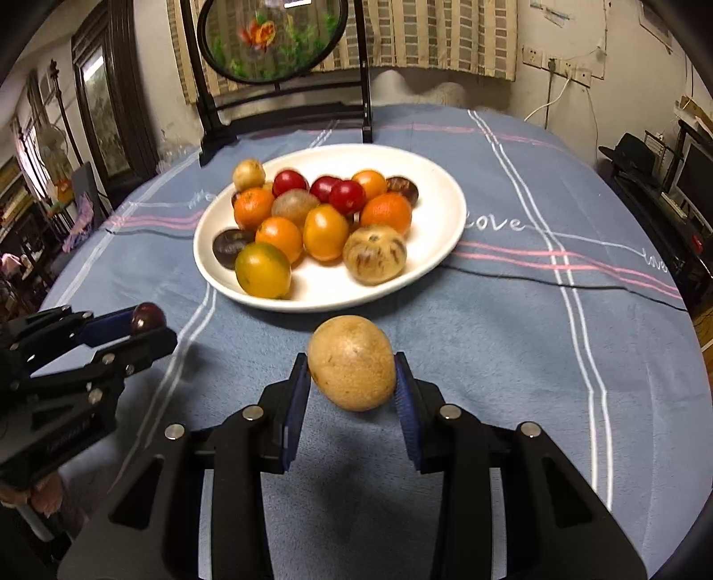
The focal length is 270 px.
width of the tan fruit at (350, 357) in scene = 34 millimeters.
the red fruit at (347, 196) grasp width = 30 millimeters.
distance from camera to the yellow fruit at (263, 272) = 170 millimeters.
